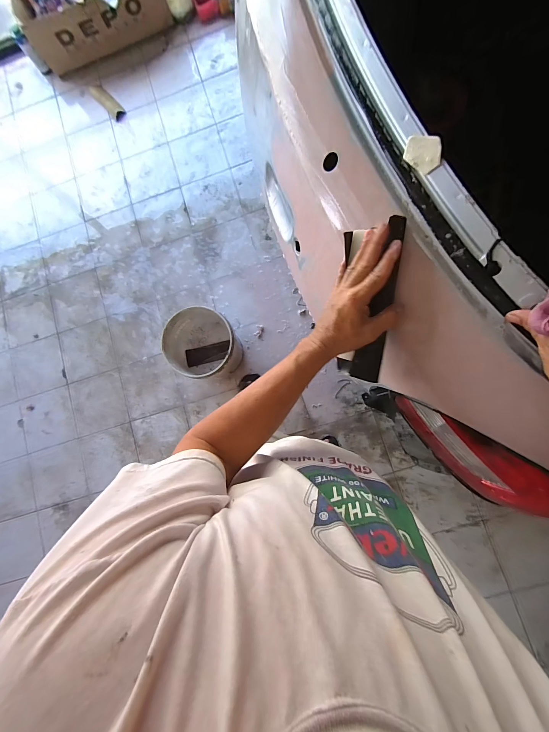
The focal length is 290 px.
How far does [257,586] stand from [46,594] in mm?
118

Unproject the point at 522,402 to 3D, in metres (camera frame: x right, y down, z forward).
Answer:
(0.322, 0.048, 0.379)

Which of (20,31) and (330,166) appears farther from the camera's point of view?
(20,31)

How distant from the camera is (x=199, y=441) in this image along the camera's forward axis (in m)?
0.385

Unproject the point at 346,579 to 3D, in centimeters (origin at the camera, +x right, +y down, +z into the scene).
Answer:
(5.0, 14.9, 20.4)

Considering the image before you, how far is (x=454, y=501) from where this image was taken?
52.11 inches

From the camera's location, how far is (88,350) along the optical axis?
164.2 centimetres

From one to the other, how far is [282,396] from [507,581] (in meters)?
1.556

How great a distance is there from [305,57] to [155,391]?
1.406m

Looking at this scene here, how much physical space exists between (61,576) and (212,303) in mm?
1480

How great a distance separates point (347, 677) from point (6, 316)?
2.233 metres

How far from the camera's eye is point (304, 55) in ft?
1.503

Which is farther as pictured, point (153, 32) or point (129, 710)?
point (153, 32)

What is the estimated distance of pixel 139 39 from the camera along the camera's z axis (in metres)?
1.760

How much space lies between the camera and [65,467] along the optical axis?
1.525 m

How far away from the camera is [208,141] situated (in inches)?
64.80

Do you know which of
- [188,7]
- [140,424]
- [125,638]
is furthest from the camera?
[188,7]

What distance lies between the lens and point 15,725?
0.120 m

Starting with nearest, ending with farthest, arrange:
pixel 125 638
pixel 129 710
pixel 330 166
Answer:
pixel 129 710, pixel 125 638, pixel 330 166

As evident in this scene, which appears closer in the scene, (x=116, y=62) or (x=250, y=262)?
(x=250, y=262)

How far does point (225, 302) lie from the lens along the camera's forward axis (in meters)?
1.560

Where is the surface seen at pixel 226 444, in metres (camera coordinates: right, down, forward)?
(-0.065, 0.106, 0.398)

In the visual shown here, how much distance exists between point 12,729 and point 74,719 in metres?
0.022
